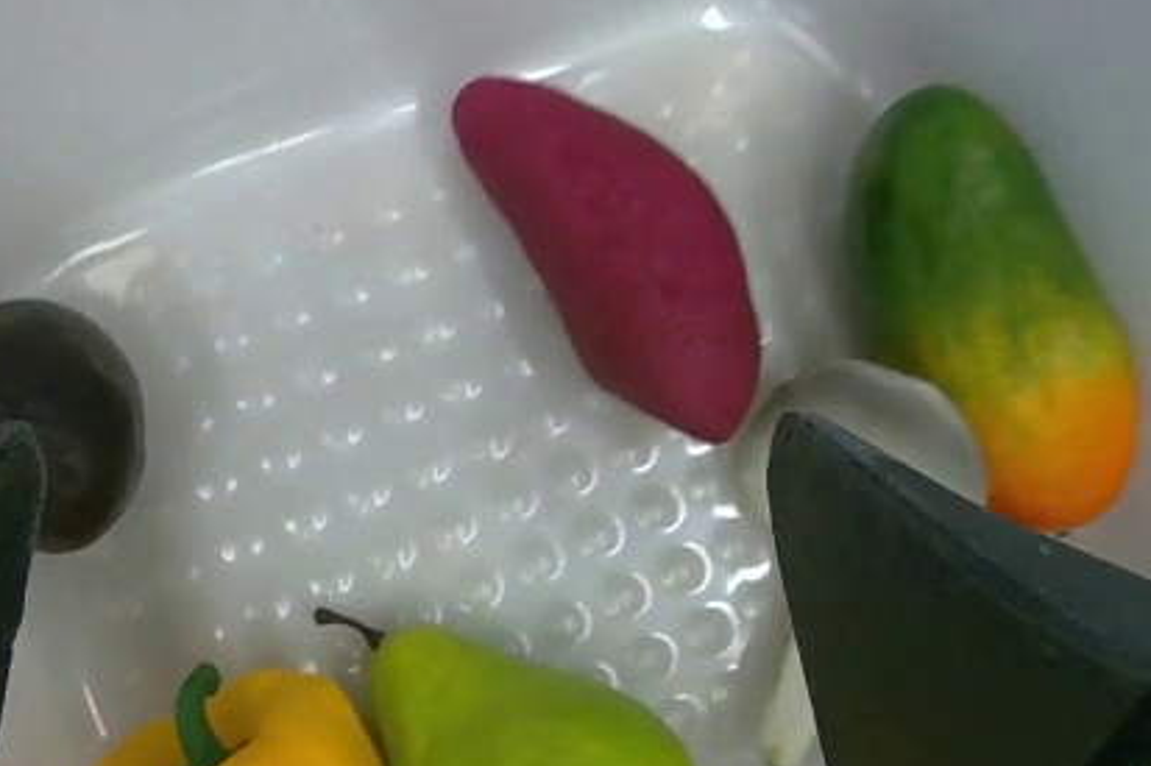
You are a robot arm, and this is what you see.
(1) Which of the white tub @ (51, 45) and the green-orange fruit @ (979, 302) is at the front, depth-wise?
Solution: white tub
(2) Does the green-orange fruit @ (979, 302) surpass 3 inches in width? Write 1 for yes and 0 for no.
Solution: 0
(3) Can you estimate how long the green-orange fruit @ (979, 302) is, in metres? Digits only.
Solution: 0.115
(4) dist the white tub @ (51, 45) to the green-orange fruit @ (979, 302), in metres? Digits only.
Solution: 0.227
